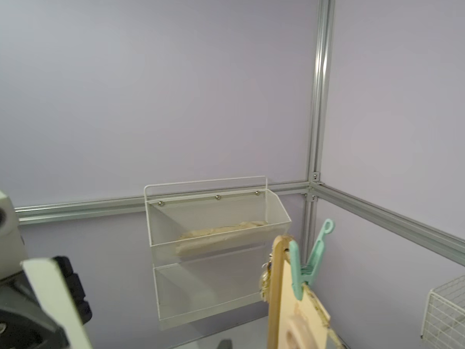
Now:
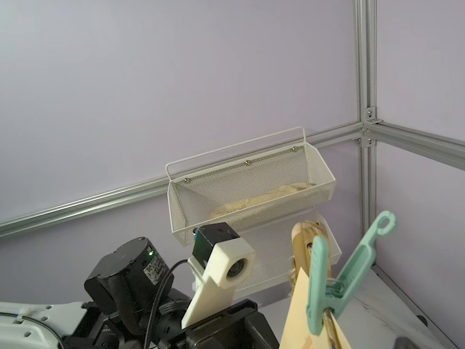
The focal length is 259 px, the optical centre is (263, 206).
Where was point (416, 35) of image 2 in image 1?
[351, 130]
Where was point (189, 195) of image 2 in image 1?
[159, 217]
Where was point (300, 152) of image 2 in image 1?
[261, 196]
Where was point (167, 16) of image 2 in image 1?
[174, 68]
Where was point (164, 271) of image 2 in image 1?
moved
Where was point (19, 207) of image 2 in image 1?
out of view
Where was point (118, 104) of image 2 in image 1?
[111, 124]
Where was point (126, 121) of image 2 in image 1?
[115, 141]
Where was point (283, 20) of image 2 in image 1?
[262, 95]
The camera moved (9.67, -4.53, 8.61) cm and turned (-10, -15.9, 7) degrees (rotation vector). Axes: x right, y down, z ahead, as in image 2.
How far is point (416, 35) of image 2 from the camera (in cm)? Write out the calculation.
Same point in image 1: (351, 130)
Lens distortion: small, but non-square pixels can throw off triangulation
Depth by eye ≈ 45.1 cm
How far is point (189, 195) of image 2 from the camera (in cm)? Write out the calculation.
Same point in image 1: (159, 217)
Lens distortion: small
With the camera's turn undone = (159, 217) rotated by (10, 15.9, -7) degrees = (235, 180)
Shift in x = 235 - 189 = 46 px
Pixels from centre = 235 - 263 = -28 px
Depth = (focal length · move right - pixels from centre · move ahead) / shift = (259 · 9.67 - (-28) · 8.61) / 46 = (2504.53 - (-241.08)) / 46 = 2745.61 / 46 = 59.7 cm
